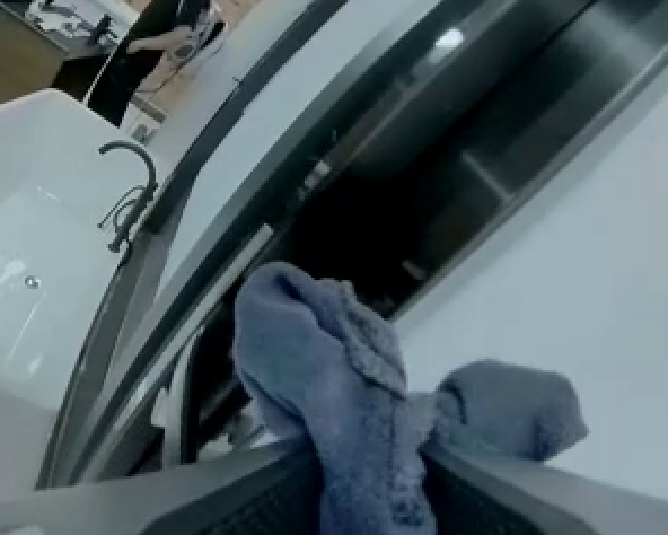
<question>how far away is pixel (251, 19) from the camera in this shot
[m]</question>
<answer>Pixel (251, 19) lies at roughly 2.120 m from the camera.</answer>
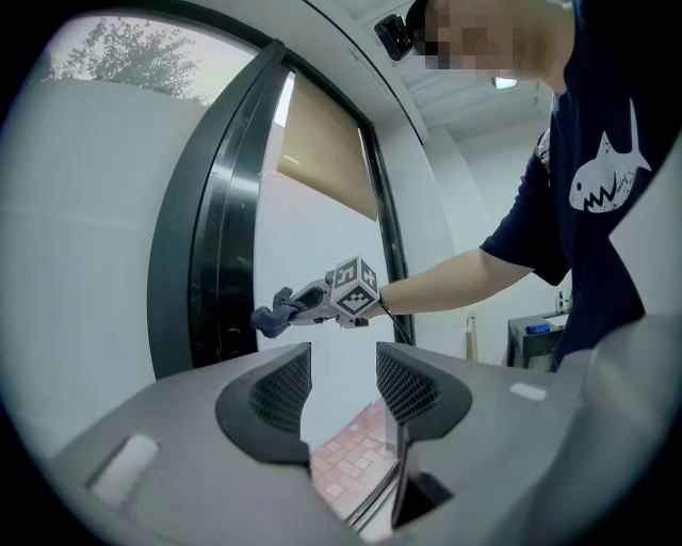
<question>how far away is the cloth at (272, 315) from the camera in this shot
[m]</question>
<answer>The cloth at (272, 315) lies at roughly 0.281 m from the camera.</answer>
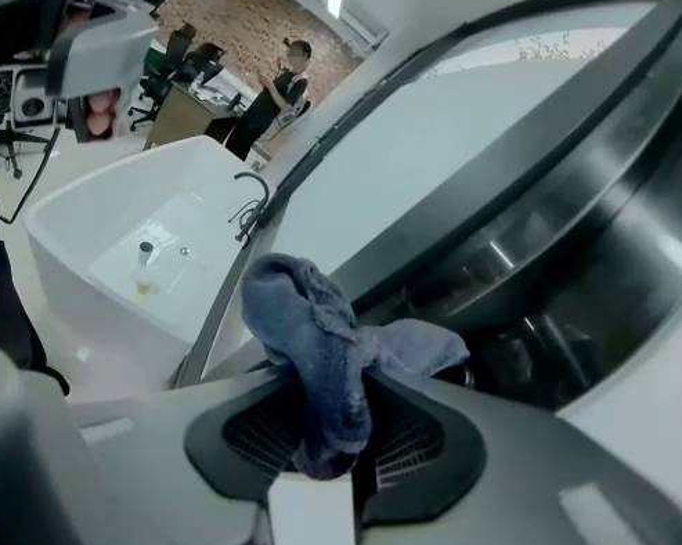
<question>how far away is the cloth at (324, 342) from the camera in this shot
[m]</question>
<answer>The cloth at (324, 342) lies at roughly 0.090 m from the camera.</answer>
